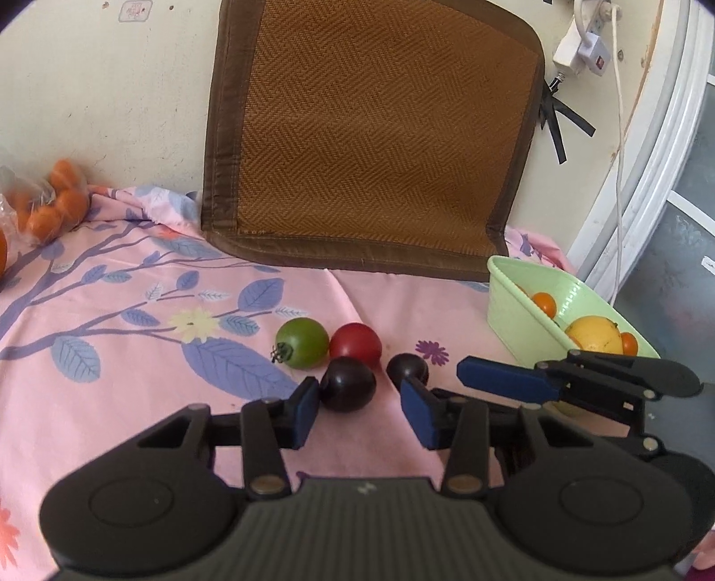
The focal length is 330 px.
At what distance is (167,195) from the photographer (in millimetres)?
269

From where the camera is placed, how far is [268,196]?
1.053 feet

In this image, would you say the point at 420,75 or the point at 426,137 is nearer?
the point at 420,75

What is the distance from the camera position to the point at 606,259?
1.668ft

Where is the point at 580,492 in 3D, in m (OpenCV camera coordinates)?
(0.042, 0.036, 0.048)

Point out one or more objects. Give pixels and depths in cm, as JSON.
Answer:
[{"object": "brown woven mat", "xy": [380, 133], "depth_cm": 31.2}, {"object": "bowl", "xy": [527, 308], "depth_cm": 22.7}]

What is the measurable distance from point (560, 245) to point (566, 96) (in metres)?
0.291

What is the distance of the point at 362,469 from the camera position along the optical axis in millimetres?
141

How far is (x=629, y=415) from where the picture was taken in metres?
0.117

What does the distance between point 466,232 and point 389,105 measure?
0.196 m

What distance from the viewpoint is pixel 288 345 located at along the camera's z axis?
6.61 inches

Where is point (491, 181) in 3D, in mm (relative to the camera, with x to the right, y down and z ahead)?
(161, -161, 386)

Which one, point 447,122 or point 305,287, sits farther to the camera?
point 447,122

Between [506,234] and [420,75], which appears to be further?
[506,234]

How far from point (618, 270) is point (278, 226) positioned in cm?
48.0

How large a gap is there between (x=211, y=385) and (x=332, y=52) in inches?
11.88

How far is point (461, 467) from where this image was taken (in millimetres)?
62

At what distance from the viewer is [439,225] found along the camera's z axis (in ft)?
1.328
